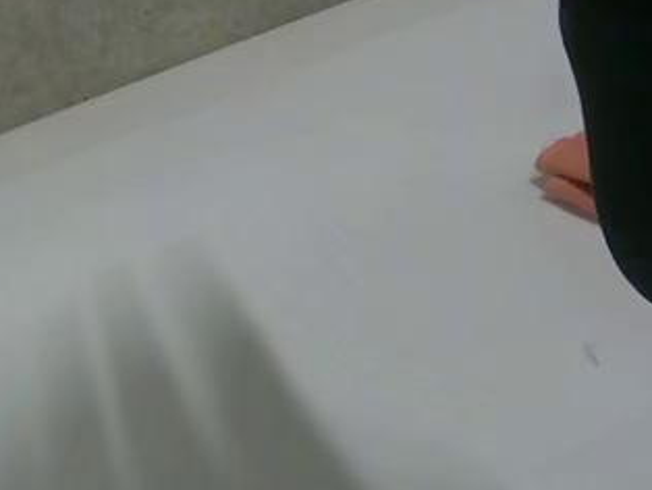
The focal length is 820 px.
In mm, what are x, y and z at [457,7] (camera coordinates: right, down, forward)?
(91, -165, 565)

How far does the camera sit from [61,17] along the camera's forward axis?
61.5cm

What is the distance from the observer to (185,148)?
1.503 ft

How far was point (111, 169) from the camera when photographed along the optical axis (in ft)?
1.53

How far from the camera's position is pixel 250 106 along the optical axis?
19.42 inches

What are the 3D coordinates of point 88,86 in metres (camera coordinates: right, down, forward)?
(-0.193, -0.129, 0.640)

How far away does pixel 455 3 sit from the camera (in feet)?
1.90

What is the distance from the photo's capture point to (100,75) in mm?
641

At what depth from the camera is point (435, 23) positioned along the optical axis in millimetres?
544

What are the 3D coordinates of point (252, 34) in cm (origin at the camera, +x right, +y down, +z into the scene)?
(-6.2, -17.8, 67.5)

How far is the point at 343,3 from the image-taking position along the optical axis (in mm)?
695

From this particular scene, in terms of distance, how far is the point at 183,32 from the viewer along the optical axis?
654mm
